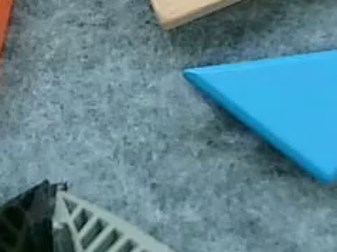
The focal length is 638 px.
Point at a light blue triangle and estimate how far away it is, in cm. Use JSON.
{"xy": [322, 102], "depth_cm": 11.2}
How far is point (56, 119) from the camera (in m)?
0.130
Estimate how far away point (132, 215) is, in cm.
12.6
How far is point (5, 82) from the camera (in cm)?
13.3
